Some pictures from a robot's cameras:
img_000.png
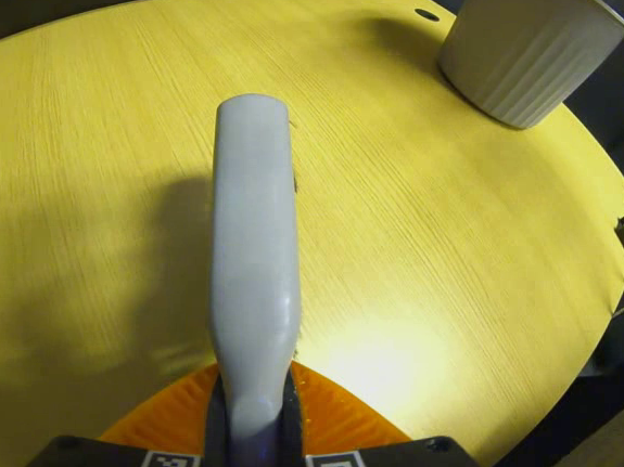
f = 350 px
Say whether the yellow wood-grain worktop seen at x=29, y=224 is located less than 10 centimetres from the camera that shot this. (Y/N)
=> N
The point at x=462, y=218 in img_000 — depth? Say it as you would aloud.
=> twenty-nine centimetres
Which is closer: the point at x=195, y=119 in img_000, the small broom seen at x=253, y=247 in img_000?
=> the small broom seen at x=253, y=247 in img_000
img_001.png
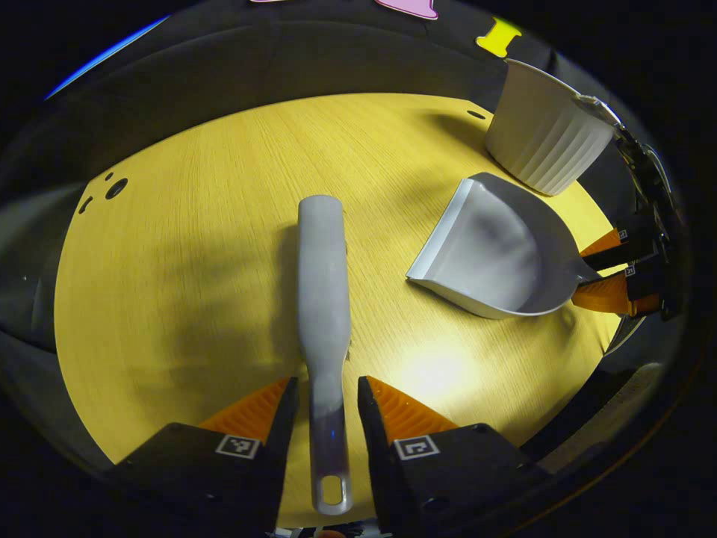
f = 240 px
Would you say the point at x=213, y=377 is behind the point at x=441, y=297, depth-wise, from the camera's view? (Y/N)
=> N
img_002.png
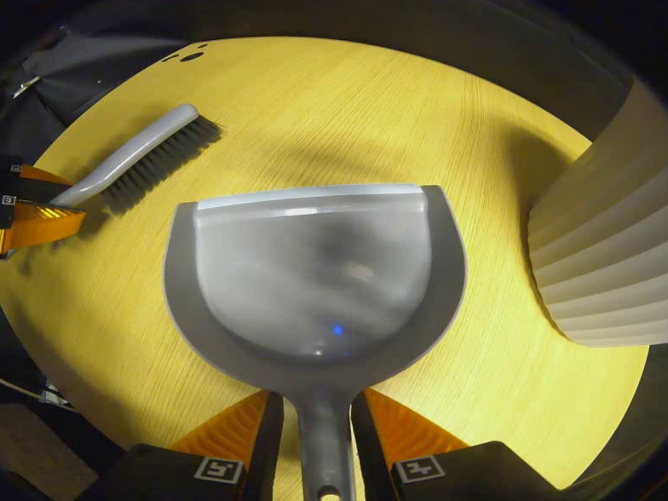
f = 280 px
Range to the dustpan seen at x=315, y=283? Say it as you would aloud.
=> seventeen centimetres
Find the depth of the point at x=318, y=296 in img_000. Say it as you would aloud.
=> twenty-two centimetres
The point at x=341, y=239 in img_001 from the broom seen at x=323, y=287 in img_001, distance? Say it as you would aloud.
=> four centimetres
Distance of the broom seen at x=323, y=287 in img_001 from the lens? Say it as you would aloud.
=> fourteen centimetres
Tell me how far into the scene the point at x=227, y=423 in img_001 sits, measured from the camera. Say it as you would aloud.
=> seven centimetres
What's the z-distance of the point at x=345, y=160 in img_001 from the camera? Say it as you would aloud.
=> twenty-seven centimetres
